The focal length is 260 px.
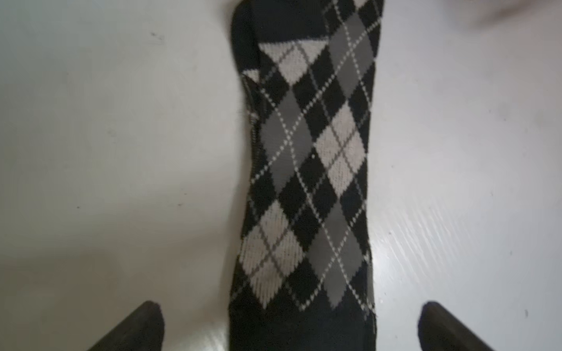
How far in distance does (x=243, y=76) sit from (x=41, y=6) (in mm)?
101

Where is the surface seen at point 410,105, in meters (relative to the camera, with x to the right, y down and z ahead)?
(0.094, -0.047, 0.185)

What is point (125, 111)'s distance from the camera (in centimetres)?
13.8

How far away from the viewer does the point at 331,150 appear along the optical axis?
157 millimetres

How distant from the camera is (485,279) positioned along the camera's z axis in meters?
0.188

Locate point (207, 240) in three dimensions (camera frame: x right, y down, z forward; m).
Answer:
(-0.039, 0.032, 0.142)

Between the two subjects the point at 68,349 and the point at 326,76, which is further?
the point at 326,76

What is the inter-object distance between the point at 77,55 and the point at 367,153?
16.6 centimetres

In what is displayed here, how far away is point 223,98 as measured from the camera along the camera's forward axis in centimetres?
15.1

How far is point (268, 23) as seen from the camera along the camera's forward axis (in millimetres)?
150

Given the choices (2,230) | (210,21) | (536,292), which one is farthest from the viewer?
(536,292)

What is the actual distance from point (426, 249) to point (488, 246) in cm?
5.9

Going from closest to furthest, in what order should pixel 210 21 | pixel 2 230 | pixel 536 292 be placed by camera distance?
pixel 2 230 < pixel 210 21 < pixel 536 292

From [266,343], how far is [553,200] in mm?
263

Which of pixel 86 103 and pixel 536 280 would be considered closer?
pixel 86 103

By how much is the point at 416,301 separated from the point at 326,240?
0.262 ft

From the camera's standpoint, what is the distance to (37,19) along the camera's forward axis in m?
0.132

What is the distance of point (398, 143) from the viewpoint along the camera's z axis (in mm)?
179

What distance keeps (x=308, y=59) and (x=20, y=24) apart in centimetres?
14.4

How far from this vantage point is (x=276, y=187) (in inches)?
5.77

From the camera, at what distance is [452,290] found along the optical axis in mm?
179

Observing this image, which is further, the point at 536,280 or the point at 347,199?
the point at 536,280

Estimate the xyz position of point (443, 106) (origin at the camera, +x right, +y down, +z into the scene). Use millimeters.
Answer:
(124, -50, 193)
